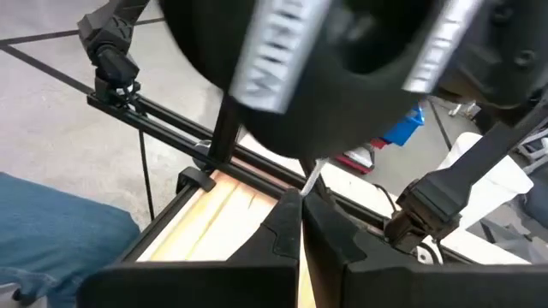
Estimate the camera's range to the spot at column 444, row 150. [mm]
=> Roughly 2838 mm
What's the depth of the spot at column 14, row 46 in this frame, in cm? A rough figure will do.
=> Roughly 177 cm
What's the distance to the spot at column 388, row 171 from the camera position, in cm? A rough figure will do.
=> Roughly 214 cm
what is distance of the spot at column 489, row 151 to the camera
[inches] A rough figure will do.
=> Roughly 16 in
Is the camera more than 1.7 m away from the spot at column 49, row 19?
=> Yep
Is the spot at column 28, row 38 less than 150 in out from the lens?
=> Yep
